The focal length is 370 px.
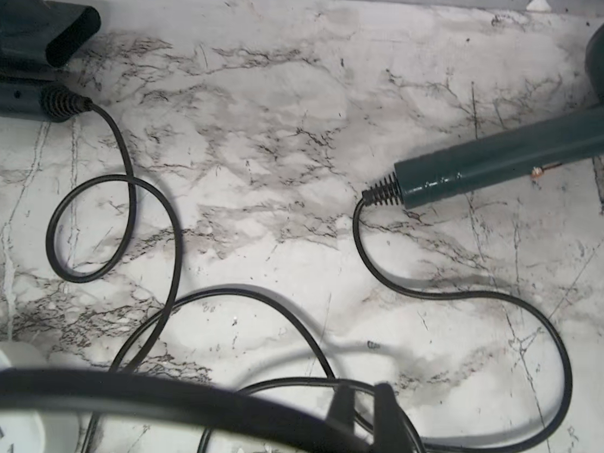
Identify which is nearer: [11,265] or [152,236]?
[152,236]

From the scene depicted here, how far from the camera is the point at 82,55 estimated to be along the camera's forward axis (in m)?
0.384

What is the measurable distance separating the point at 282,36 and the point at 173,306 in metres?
0.239

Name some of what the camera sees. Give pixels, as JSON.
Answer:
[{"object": "cord", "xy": [131, 387]}]

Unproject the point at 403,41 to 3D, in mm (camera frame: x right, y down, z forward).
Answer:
(93, -158, 314)

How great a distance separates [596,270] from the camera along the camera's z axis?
0.232 meters

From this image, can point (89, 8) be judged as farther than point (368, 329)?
Yes

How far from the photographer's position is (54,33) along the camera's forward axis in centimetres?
33.4

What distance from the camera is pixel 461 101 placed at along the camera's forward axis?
0.944 ft

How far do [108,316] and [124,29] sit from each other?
255 mm

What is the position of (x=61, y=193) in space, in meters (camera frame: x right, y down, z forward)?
(-0.196, -0.028, 0.348)

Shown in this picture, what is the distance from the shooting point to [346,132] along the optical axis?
30.5 centimetres

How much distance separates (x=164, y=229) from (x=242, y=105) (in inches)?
4.61

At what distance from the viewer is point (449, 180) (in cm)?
24.5

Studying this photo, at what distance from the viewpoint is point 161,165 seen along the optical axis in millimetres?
334

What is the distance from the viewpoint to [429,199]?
0.842 ft

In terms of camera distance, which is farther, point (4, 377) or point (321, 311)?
point (321, 311)

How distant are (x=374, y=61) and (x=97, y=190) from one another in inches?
10.19
